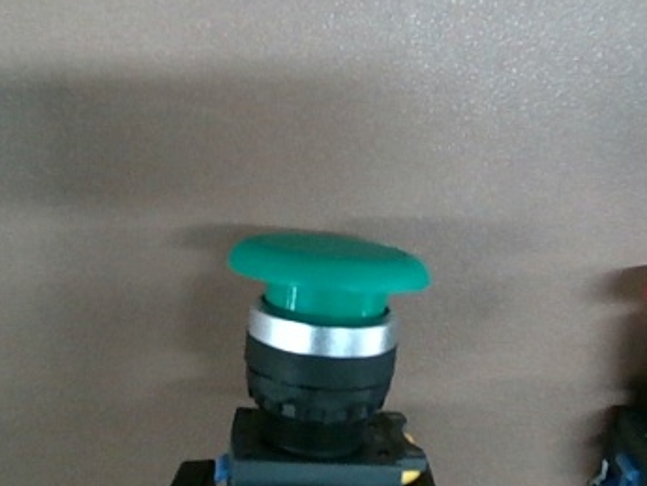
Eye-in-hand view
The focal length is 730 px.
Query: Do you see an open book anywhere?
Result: no
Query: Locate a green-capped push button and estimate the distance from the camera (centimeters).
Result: <319, 419>, 13.2 cm
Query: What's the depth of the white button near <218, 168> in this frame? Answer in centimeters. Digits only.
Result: not in frame
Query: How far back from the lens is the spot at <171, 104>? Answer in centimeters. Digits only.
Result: 16.0
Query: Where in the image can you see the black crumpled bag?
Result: black crumpled bag not visible
